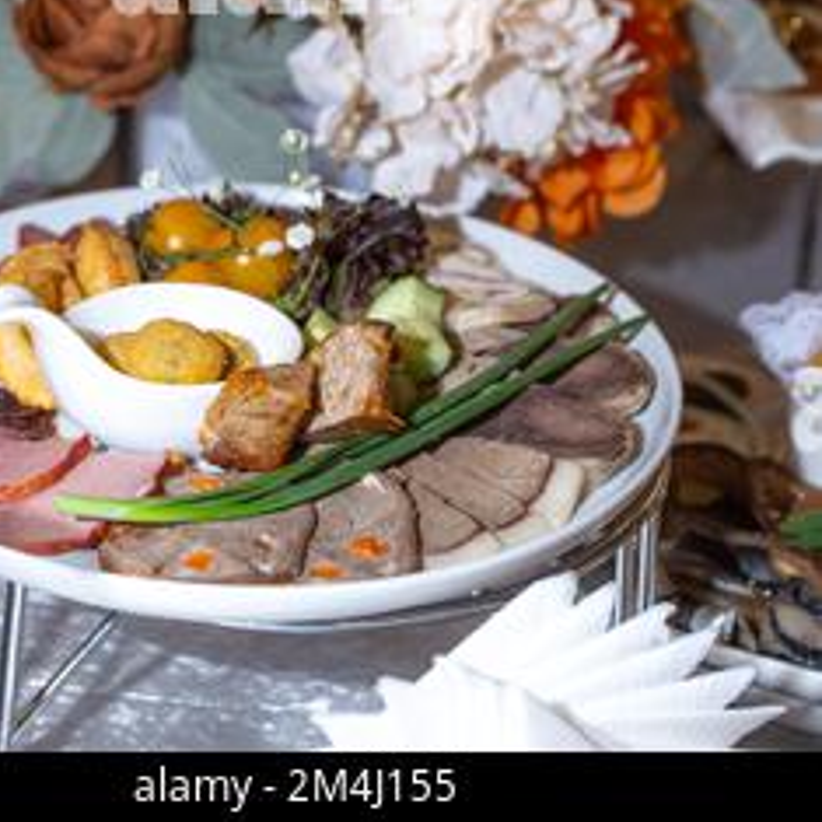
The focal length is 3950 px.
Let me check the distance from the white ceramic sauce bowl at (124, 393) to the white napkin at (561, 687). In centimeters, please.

22 cm.

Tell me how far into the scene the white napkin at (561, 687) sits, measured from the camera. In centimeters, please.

139 cm.

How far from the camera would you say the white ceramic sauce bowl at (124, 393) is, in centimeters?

152 cm.

